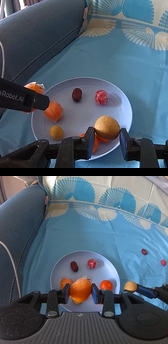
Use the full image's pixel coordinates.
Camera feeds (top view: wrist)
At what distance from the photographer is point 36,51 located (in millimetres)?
424

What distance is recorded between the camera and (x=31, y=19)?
1.341 feet

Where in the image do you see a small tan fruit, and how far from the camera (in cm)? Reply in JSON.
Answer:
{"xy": [56, 132], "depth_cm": 26.3}

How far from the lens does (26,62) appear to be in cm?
39.7

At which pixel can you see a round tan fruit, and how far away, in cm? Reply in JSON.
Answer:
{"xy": [107, 126], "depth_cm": 13.0}

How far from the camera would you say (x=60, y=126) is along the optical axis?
0.289 metres

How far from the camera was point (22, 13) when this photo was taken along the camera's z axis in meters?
0.420

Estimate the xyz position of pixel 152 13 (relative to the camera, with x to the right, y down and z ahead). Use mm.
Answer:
(261, -290, 518)

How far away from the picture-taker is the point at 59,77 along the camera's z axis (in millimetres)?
397

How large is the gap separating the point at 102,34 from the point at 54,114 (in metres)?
0.402

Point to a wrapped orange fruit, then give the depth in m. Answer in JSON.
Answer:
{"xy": [53, 110], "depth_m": 0.290}

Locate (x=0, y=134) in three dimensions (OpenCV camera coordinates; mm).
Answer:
(-180, 99, 271)

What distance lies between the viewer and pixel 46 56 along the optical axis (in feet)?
1.529

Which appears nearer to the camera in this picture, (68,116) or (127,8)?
(68,116)

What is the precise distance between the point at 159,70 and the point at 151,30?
24.8cm

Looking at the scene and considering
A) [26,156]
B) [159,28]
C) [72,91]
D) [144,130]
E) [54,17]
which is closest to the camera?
[26,156]

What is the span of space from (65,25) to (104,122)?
0.468 meters

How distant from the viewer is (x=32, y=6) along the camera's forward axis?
18.89 inches

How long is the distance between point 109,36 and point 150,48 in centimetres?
16.4

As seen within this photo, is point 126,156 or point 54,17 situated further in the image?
point 54,17

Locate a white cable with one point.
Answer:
(3,55)
